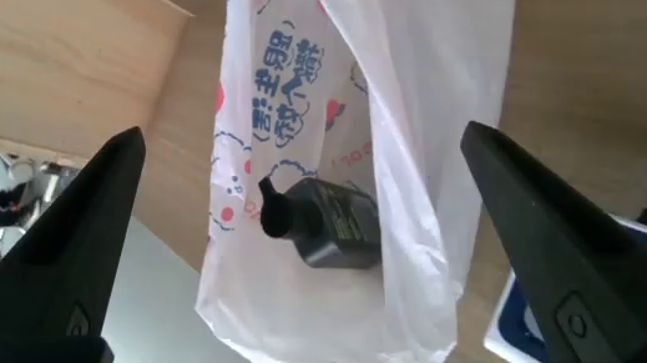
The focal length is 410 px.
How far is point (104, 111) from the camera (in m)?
0.62
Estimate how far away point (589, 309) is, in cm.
7.3
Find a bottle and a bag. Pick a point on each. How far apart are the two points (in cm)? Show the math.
Bottle: pixel (322, 216), depth ≈ 29.7 cm
Bag: pixel (368, 18), depth ≈ 22.6 cm
Gap across the image ≈ 12.1 cm
Depth gap = 29.7 - 22.6 = 7.1 cm
Total distance = sqrt(gap across the image^2 + depth gap^2) = sqrt(12.1^2 + 7.1^2) = 14.0 cm
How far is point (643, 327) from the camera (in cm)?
6.2
